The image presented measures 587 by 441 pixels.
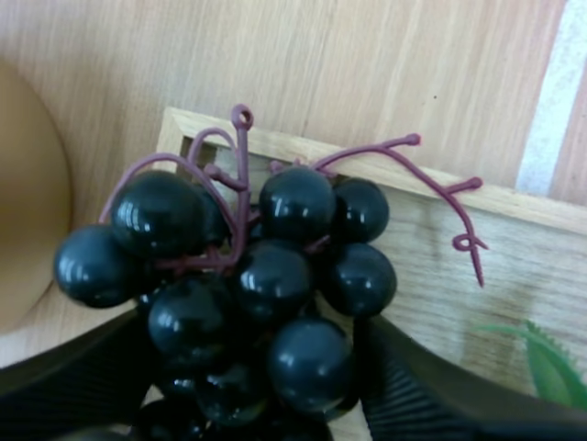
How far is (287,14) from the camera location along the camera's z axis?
0.441 feet

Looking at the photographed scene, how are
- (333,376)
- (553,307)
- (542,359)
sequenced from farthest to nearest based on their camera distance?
(553,307), (542,359), (333,376)

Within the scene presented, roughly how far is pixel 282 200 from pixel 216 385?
4.8 cm

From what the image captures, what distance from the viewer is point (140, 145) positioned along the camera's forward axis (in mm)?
144

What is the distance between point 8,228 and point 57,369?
0.204ft

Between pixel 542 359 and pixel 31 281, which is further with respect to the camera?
pixel 31 281

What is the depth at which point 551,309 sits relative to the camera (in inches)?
4.88

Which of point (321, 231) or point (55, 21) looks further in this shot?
point (55, 21)

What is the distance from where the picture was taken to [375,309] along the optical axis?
0.095 m

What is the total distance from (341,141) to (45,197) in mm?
109

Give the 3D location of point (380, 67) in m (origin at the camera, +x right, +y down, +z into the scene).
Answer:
(0.032, -0.059, 0.132)

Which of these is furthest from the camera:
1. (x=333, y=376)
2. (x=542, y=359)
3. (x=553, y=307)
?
(x=553, y=307)

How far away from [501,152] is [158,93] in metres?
0.134

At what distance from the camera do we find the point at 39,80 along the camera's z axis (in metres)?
0.146

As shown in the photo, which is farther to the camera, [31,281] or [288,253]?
[31,281]

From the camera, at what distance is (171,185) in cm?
8.2

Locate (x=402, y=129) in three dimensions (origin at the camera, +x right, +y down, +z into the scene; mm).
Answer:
(40, -36, 133)

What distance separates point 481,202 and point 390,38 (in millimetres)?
69

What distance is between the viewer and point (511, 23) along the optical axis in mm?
126

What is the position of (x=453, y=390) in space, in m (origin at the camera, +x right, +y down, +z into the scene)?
(0.028, 0.030, 0.063)

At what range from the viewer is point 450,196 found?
11.1 cm

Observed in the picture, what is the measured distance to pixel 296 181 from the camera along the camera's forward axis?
0.290ft

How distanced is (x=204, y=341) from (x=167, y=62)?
0.369 ft
